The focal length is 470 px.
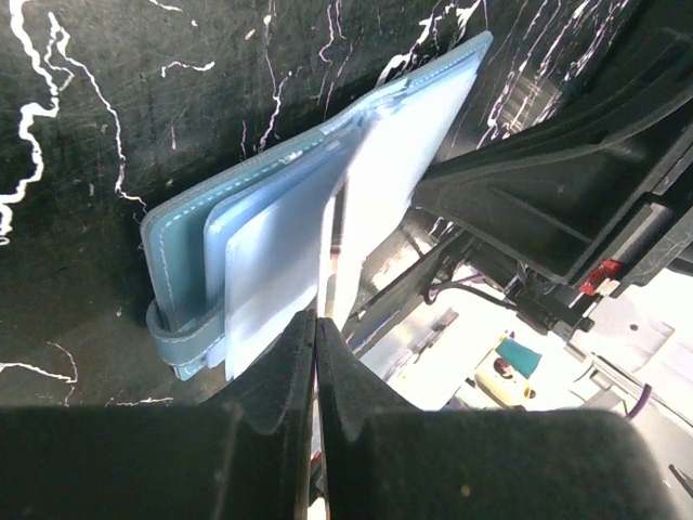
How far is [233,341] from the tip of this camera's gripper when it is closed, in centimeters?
3.2

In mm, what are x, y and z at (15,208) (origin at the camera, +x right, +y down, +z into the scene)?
(-63, -10, 85)

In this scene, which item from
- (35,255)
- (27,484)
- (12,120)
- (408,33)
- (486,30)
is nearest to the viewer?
(27,484)

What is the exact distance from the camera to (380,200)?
20.9 centimetres

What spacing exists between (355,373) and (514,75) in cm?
24.2

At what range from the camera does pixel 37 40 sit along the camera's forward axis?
0.230 feet

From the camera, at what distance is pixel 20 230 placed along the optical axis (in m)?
0.09

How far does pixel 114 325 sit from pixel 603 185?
194 mm

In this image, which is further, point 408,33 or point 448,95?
point 448,95

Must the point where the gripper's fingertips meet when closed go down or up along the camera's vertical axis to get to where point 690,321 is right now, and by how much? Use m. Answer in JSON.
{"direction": "down", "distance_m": 0.038}

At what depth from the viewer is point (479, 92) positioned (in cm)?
24.7

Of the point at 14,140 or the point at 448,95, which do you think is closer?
the point at 14,140

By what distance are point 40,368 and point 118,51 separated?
87 mm

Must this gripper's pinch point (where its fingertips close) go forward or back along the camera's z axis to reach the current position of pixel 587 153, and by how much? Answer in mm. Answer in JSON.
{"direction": "forward", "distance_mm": 41}

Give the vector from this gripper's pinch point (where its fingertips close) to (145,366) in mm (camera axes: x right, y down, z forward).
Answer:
(-61, 19, 14)

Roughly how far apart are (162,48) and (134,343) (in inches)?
3.80

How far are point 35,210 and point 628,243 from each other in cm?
21.2

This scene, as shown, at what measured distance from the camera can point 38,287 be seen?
0.10 m

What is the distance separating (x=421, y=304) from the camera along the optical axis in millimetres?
583

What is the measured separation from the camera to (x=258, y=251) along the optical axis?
0.14 metres

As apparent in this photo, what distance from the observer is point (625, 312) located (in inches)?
18.53

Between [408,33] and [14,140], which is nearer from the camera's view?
[14,140]

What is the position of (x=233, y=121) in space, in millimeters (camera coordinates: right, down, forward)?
(-29, -35, 117)

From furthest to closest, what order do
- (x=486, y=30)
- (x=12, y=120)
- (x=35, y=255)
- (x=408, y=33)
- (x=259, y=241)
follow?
1. (x=486, y=30)
2. (x=408, y=33)
3. (x=259, y=241)
4. (x=35, y=255)
5. (x=12, y=120)

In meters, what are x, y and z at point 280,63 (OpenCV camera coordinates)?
(-0.017, -0.049, 0.117)

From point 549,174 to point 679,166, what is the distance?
0.147ft

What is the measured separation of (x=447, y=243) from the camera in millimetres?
472
